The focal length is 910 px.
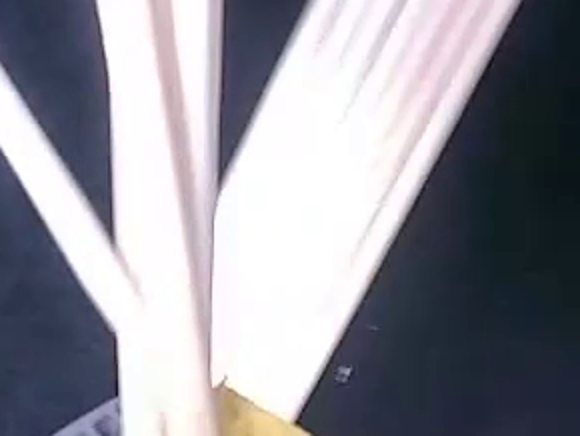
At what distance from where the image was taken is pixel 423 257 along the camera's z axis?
0.215 m

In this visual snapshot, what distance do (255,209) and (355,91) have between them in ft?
0.112

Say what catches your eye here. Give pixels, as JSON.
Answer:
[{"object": "chopsticks", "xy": [149, 205]}]

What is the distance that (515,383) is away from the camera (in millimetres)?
222

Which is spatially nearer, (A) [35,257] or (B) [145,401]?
(B) [145,401]

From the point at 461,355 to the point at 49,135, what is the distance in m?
0.110

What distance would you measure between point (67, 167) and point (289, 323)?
6.3 cm

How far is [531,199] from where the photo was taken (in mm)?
215

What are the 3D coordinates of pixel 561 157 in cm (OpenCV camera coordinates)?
(6.1, -1.4, 21.3)

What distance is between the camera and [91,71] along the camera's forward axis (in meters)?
0.202

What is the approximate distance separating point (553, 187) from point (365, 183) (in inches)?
1.70

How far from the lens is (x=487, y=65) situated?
0.209 meters

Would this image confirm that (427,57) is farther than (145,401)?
Yes

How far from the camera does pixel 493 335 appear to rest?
220mm

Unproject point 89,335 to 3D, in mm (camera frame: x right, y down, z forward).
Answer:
(-48, 28, 212)

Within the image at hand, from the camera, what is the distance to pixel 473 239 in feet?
0.706

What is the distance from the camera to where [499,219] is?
21.5cm
